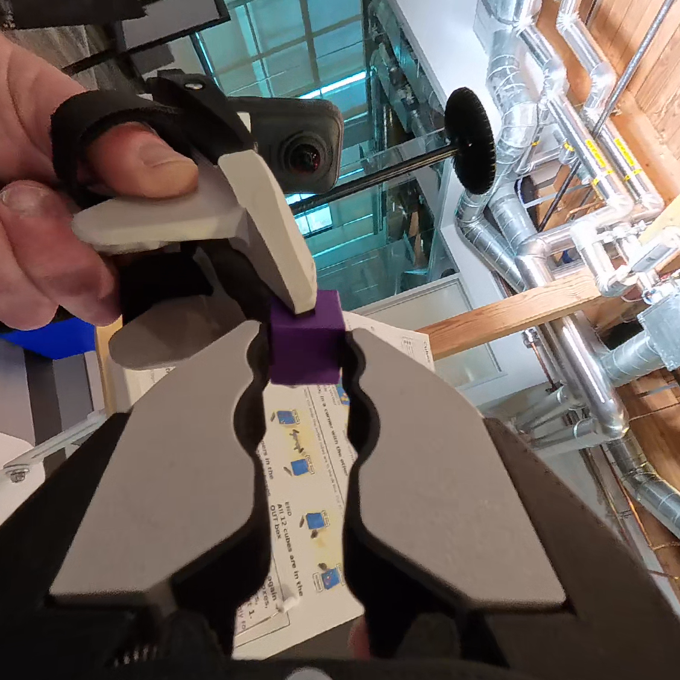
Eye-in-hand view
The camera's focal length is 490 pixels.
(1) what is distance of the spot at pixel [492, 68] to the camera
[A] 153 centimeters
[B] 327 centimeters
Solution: B
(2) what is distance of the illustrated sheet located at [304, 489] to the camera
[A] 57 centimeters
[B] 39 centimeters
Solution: B
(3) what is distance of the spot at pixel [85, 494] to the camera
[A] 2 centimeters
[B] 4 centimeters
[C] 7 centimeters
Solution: C
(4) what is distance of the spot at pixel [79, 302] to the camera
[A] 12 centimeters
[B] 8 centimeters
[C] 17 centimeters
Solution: C
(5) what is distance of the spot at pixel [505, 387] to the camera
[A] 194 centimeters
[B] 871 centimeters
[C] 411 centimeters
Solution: C
